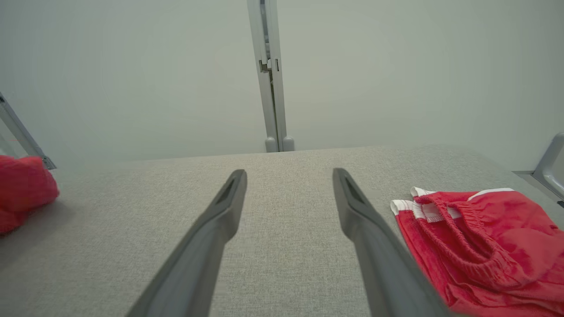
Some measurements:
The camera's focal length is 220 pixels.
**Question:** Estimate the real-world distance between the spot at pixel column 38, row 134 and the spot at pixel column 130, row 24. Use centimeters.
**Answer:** About 65.5 centimeters, straight-line.

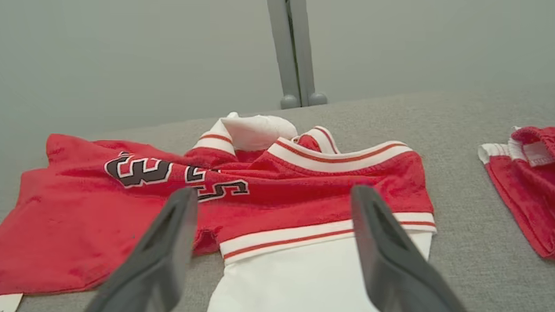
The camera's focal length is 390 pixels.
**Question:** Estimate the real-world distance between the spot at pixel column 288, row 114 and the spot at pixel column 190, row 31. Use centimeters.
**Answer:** About 42.4 centimeters, straight-line.

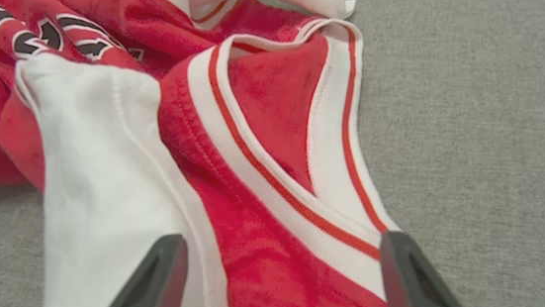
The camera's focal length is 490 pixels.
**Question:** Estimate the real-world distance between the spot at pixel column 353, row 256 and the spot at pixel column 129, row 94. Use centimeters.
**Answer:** About 9.3 centimeters, straight-line.

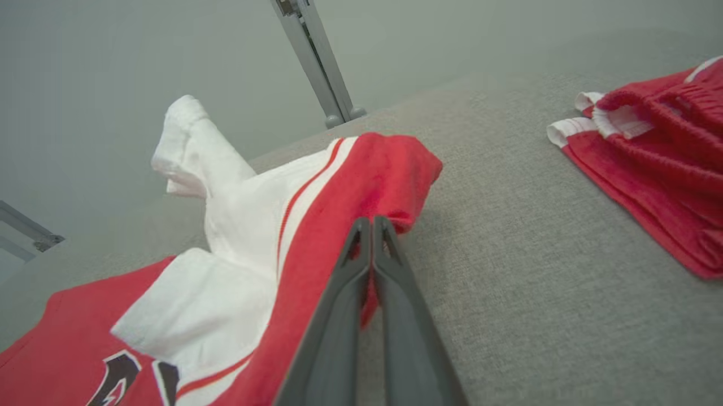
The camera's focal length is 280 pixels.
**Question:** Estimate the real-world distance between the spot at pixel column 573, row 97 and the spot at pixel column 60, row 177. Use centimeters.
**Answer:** About 112.2 centimeters, straight-line.

